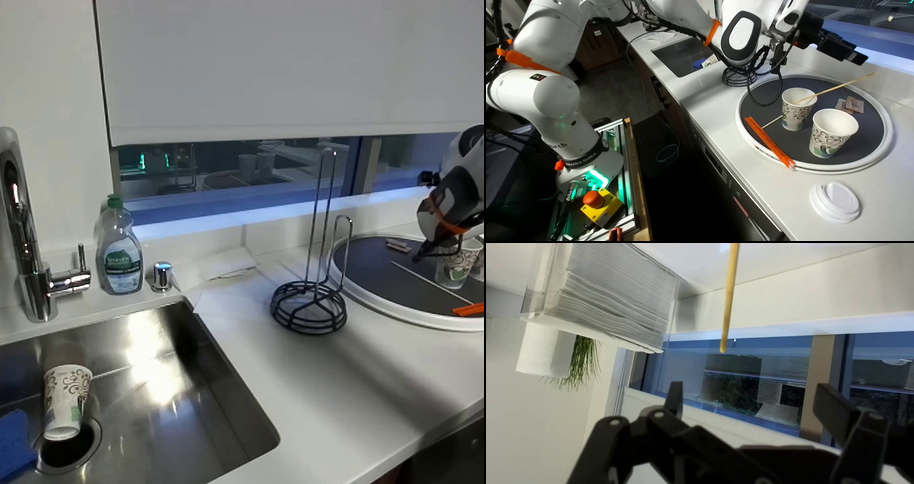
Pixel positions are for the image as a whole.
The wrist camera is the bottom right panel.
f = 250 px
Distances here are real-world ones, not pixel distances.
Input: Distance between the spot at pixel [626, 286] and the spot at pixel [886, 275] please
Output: The real-world distance between the spot at pixel [626, 286] and the spot at pixel [886, 275] is approximately 0.427 m.
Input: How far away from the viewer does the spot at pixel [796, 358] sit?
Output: The z-distance from the camera to the spot at pixel [796, 358] is 0.780 m.
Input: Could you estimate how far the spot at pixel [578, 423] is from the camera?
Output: The camera is separated from the spot at pixel [578, 423] by 1.248 m.
